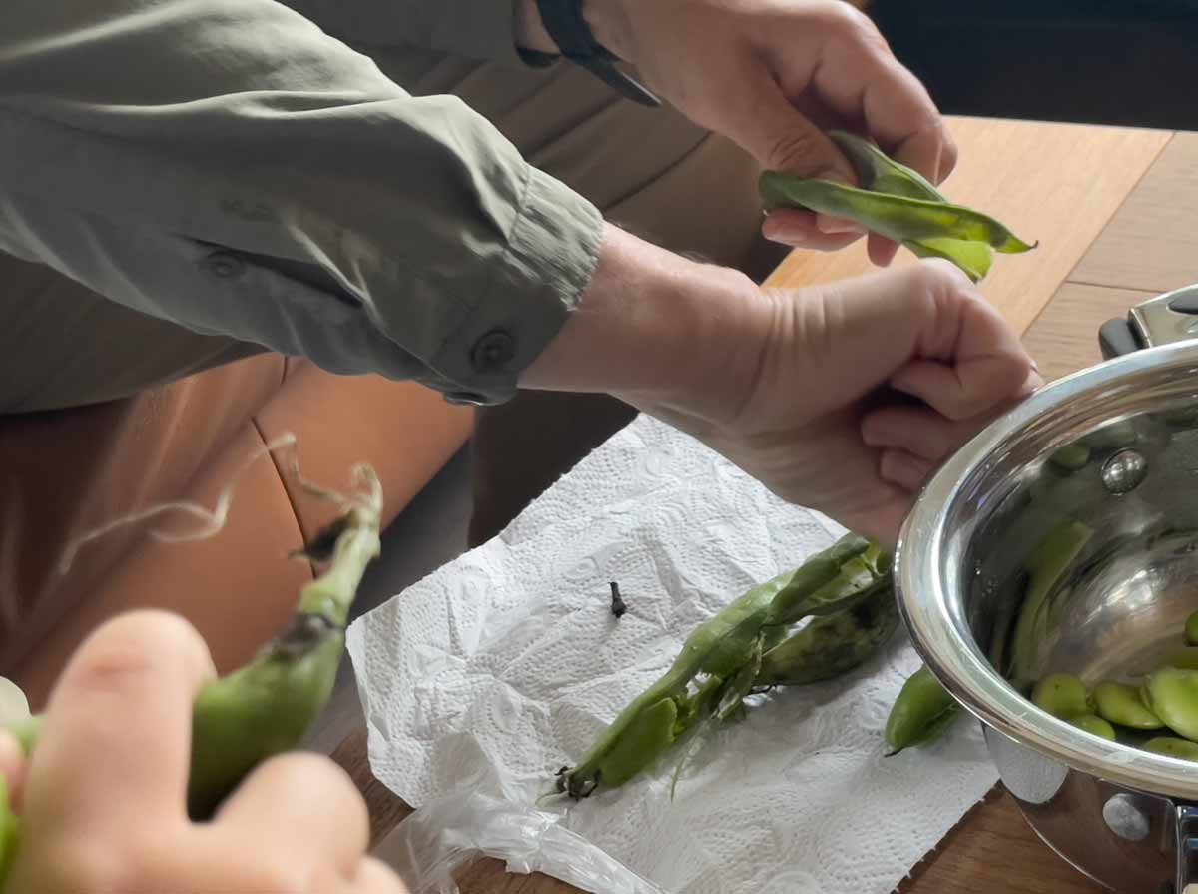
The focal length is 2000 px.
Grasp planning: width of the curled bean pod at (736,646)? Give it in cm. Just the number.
2.4
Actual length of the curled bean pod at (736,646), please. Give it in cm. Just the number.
13.5
